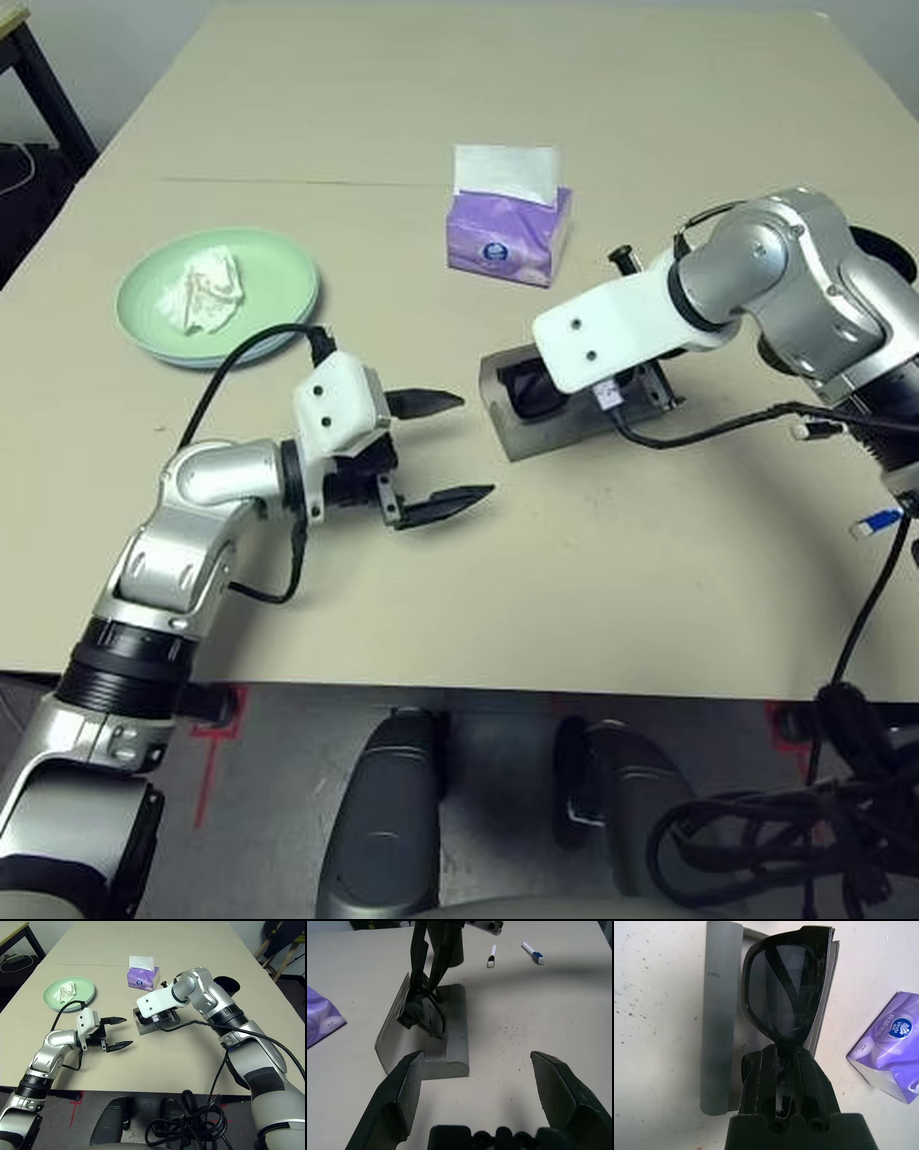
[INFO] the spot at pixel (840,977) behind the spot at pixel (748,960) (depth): 10 cm
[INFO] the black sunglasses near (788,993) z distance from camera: 11 cm
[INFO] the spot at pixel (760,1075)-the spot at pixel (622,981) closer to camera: the spot at pixel (760,1075)
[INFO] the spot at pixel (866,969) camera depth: 22 cm
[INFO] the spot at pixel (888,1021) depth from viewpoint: 24 cm
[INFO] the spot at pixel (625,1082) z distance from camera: 14 cm
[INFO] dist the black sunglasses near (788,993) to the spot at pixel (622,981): 11 cm
